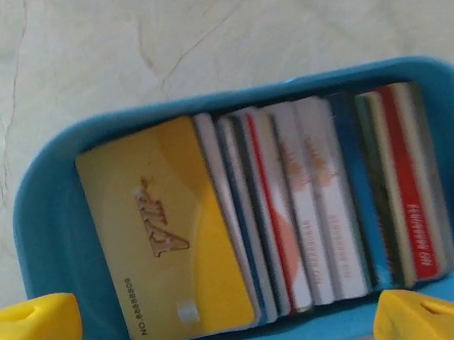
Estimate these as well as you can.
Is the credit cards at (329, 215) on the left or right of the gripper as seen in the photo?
For alignment with the credit cards at (329, 215), the direction of travel is right.
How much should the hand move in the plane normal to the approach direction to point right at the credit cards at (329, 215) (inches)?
Aligning the claw with the credit cards at (329, 215) in gripper coordinates takes 1.7 in to the right and 0.8 in down.
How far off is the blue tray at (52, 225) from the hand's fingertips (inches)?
The gap from the gripper tips to the blue tray at (52, 225) is around 3.9 in.
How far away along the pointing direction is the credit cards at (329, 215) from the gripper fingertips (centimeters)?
For the fingertips to be even with the credit cards at (329, 215), the arm must advance 7.5 cm.
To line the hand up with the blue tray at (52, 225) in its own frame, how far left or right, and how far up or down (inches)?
The sideways and vertical offset from the gripper's axis to the blue tray at (52, 225) is 2.8 in to the left and 0.8 in down.
